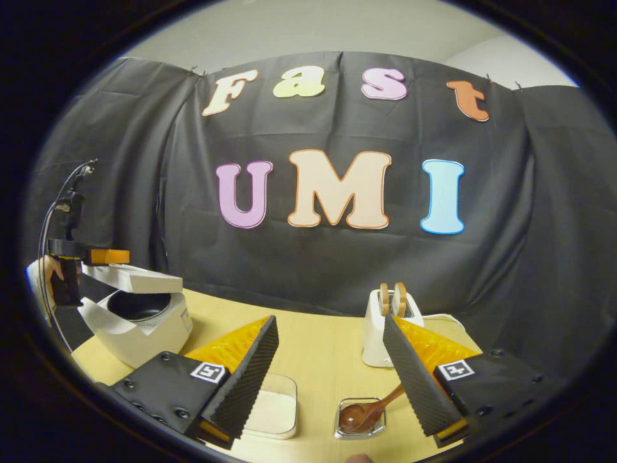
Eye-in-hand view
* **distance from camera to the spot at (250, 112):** 77 cm
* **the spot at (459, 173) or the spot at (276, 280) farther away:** The spot at (276, 280)
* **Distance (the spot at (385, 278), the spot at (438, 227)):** 30 cm
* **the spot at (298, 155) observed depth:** 76 cm
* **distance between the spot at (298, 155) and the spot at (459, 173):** 64 cm
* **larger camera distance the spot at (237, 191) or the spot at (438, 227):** The spot at (237, 191)
